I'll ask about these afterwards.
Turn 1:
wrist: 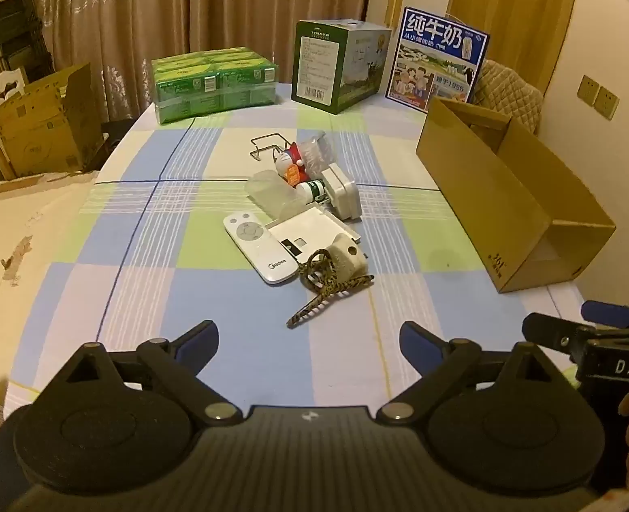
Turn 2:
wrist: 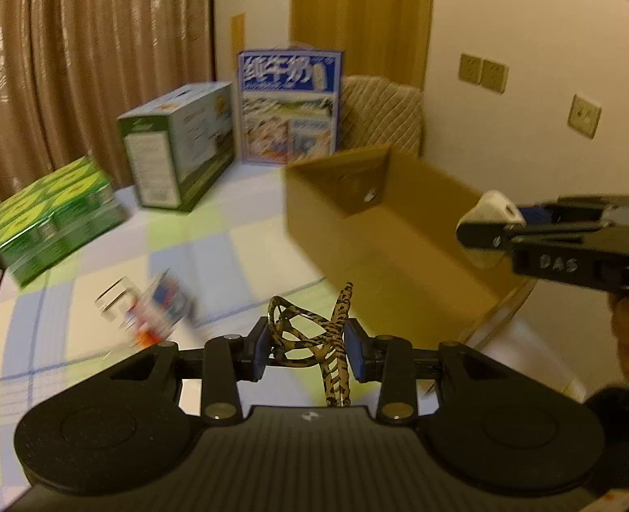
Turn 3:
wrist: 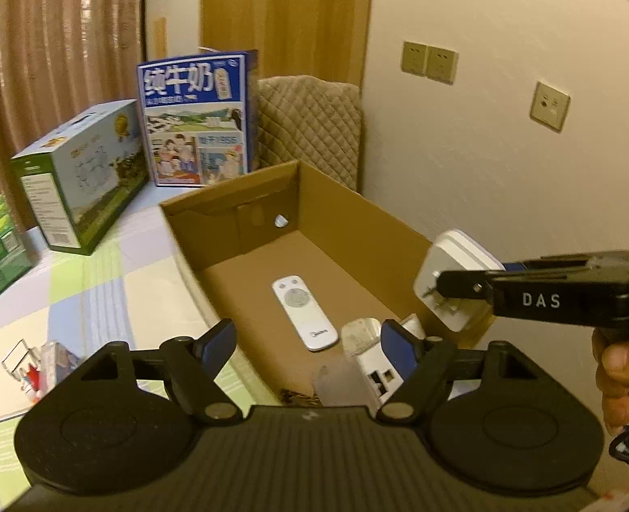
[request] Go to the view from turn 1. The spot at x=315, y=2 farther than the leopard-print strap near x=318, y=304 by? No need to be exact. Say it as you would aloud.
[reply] Seven hundred eighty-four millimetres
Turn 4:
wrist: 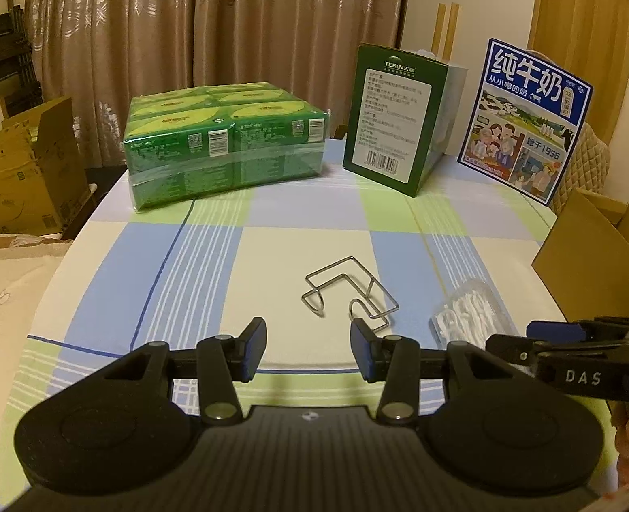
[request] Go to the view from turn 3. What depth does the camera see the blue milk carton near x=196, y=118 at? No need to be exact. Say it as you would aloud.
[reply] Five hundred one millimetres
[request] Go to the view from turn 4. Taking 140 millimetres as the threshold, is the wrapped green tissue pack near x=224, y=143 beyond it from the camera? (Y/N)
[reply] Y
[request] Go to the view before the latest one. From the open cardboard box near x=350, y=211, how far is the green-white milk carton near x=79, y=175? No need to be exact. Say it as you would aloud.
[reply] Four hundred thirty-eight millimetres
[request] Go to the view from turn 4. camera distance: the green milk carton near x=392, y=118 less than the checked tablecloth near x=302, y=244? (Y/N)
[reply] N
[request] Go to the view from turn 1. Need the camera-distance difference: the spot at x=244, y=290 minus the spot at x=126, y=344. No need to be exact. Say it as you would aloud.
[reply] Sixty-four millimetres
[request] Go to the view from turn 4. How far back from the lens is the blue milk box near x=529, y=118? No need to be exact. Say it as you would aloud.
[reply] Four hundred twenty-seven millimetres
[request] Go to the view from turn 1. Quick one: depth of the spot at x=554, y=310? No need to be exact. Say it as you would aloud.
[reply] Three hundred thirty-nine millimetres
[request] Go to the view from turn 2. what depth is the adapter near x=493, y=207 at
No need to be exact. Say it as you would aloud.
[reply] One hundred seventy-four millimetres
